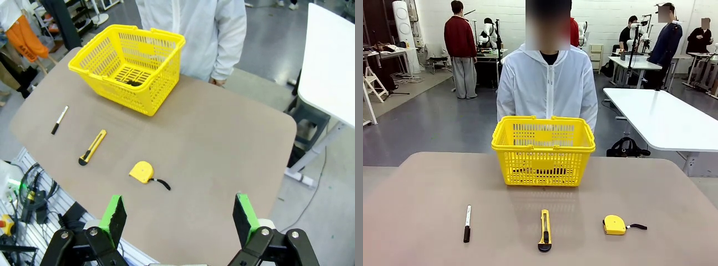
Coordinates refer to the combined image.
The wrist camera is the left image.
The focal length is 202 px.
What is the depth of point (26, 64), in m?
2.232
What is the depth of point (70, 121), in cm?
72.1
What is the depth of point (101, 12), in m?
2.913
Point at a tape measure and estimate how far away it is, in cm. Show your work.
Location: (142, 171)
Edge pixels: (134, 166), (170, 187)
Size in the image = √((170 - 134)² + (187 - 166)²) = 42 px
Physical size ≈ 12.2 cm
Depth = focal length × physical size / size in the image = 202 × 12.2 / 42 = 58.7 cm
